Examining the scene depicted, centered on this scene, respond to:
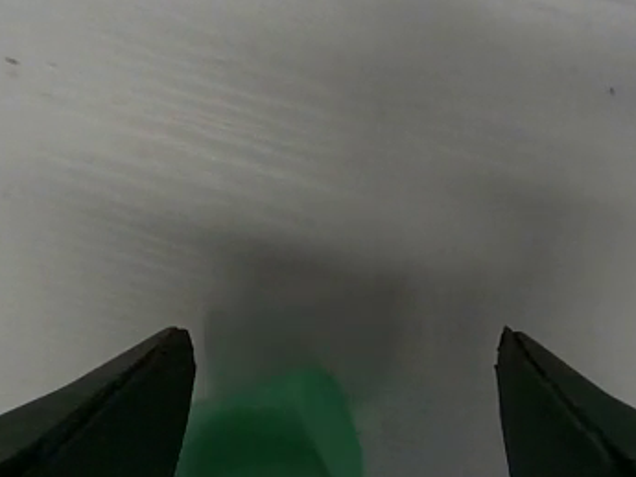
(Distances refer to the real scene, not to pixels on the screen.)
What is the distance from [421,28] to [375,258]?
0.048 metres

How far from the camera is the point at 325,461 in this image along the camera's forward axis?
15.4 centimetres

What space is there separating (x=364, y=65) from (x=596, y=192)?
0.053m

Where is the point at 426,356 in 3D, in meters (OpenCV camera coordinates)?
(0.024, 0.026, 0.159)

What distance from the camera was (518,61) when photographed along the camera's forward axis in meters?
0.137

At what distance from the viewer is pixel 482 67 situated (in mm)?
138

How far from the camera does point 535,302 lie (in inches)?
5.99

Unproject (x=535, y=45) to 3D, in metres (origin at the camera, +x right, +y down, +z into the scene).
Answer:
(0.041, -0.037, 0.135)

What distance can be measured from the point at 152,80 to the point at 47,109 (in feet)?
0.076

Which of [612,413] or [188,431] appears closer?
[612,413]

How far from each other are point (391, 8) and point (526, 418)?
7.9 cm

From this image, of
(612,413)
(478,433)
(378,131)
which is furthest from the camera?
(478,433)

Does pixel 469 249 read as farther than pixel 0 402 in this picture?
No

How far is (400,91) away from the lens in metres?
0.141

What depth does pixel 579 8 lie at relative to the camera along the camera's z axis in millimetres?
132

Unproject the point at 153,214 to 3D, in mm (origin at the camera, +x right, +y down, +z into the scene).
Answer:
(-34, -5, 156)

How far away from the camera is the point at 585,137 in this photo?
14.0 centimetres

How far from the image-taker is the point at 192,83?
146mm

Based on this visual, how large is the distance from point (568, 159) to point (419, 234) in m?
0.034

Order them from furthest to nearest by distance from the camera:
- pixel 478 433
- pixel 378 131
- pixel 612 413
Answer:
pixel 478 433 → pixel 378 131 → pixel 612 413

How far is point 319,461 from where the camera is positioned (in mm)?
154

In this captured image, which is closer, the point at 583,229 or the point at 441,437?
the point at 583,229

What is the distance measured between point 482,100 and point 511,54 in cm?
1.0
